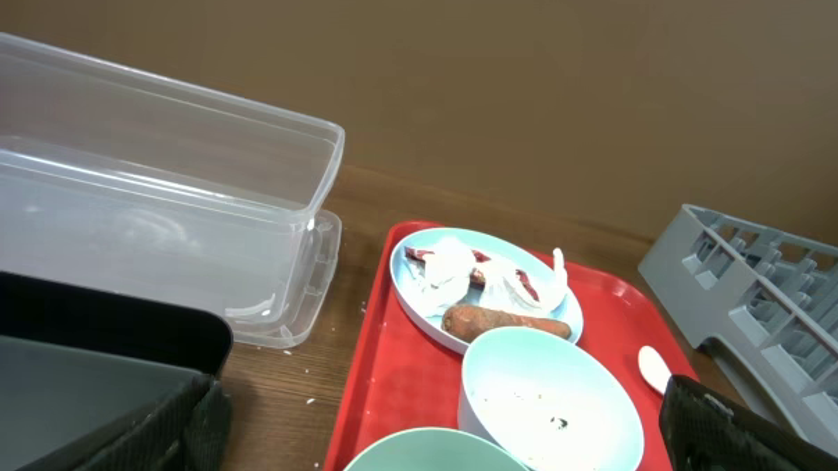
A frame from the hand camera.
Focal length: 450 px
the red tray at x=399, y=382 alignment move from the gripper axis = Left 3.2 cm; down 15.9 cm
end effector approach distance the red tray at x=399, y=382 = 17.1 cm
